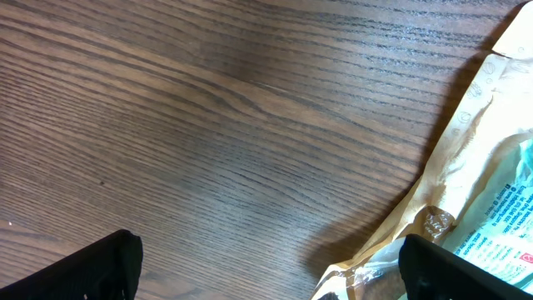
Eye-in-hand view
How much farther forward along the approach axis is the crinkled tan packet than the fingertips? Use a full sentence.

Ignoring sideways offset, the crinkled tan packet is ahead of the fingertips along the approach axis by 5.9 centimetres.

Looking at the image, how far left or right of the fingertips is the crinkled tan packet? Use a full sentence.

To be in line with the crinkled tan packet, the fingertips should slide 11.5 centimetres right.

